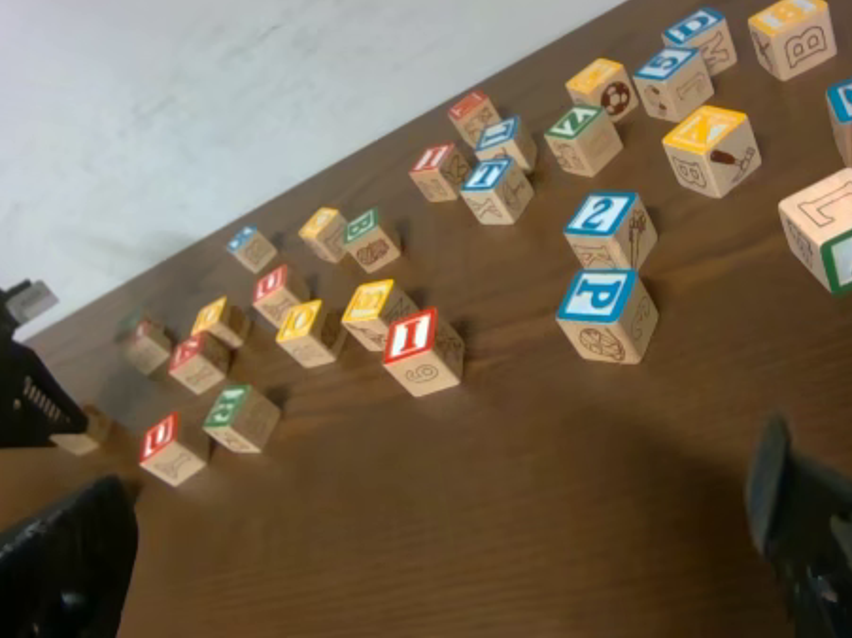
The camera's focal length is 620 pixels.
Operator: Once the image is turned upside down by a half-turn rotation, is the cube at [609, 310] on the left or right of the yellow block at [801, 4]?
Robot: right
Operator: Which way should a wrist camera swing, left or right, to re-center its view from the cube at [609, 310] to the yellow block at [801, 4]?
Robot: right
